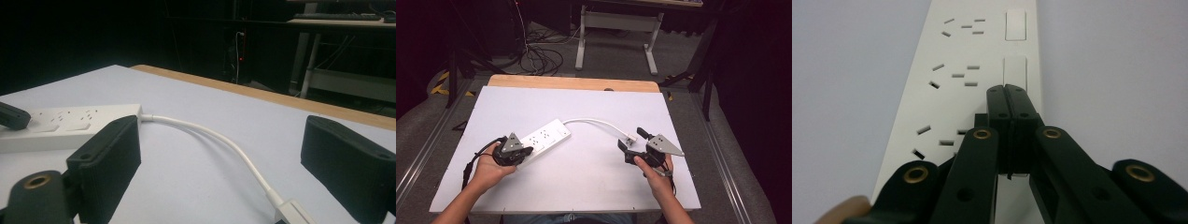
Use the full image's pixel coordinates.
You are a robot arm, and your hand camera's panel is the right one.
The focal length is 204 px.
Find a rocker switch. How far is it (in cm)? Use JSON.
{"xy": [1015, 71], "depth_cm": 12.9}
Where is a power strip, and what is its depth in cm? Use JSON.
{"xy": [950, 75], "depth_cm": 13.5}
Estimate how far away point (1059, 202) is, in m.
0.06
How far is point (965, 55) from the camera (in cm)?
14.1
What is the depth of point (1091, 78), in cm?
14.8
